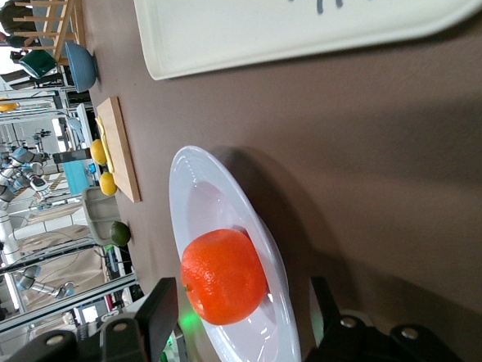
Prompt: What is the separation between the fingertips and the orange @ 224,282 in centimeters?
Response: 5.3 cm

Prompt: I'm trying to aim at the plate @ 208,201 — tell me the sideways and up/down shift. Give it in centimeters.
Response: 3.9 cm to the left, 1.9 cm up

Prompt: How far into the scene is the plate @ 208,201, counting from the camera in centimeters?
Response: 29.3 cm

